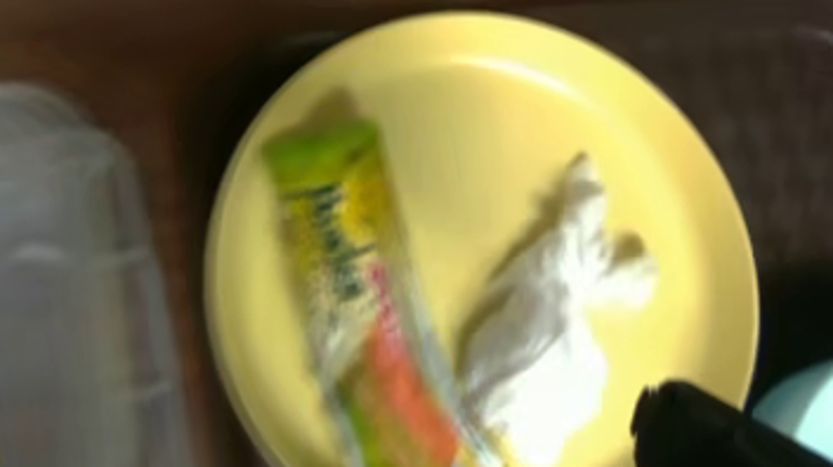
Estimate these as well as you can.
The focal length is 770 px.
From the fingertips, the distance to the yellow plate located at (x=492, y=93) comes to 0.214 meters.
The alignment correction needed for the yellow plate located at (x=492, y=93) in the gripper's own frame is 0.071 meters right and 0.034 meters down.
